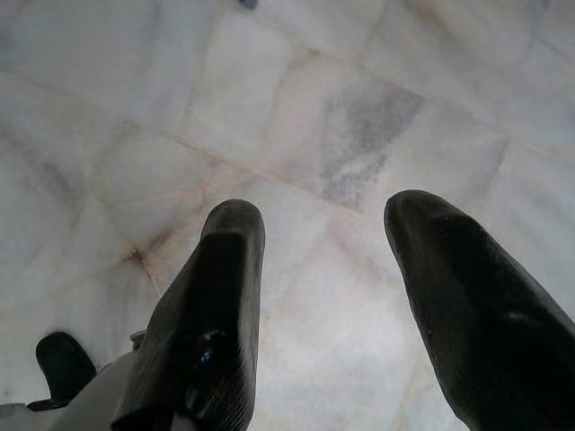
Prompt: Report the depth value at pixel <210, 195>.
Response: roughly 648 millimeters

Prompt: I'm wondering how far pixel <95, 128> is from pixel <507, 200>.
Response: roughly 766 millimeters

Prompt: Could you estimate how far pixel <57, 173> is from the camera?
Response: roughly 635 millimeters

